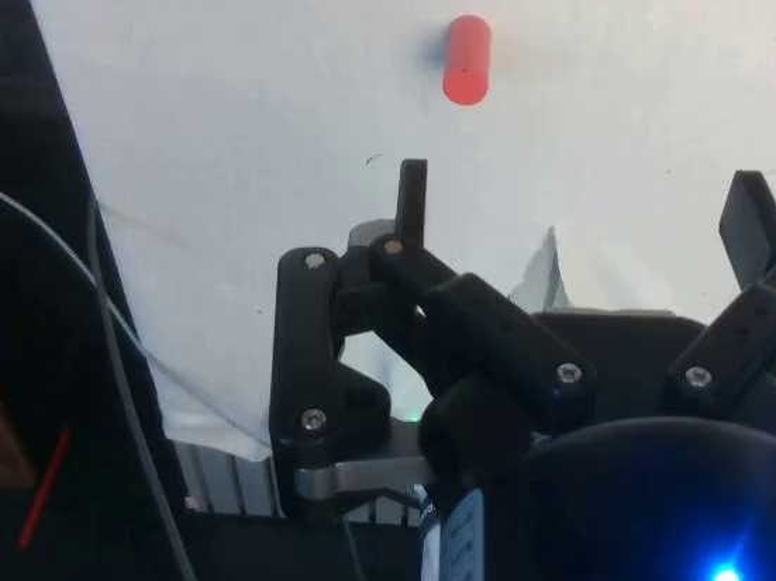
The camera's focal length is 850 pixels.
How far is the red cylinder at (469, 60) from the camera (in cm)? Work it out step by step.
True size ≈ 2.7 cm
Edge pixels: (445, 59), (488, 61)
Apparent size = √((488 − 445)² + (61 − 59)²) = 43 px
Distance = focal length × true size ÷ apparent size = 850 × 2.7 ÷ 43 = 53.4 cm
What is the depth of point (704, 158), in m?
0.64
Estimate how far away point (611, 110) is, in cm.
61.2
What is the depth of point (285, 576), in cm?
114.2
